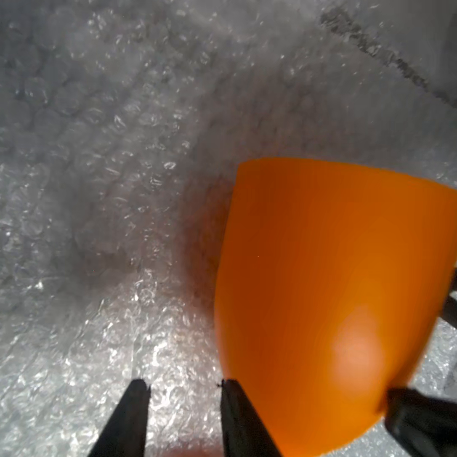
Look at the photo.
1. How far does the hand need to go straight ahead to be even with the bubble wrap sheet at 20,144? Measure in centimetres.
5.6 centimetres.
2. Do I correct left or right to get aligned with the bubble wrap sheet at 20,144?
Left.
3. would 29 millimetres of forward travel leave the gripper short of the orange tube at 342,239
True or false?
False.
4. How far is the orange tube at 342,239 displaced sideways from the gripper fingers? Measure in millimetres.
48 millimetres to the right.
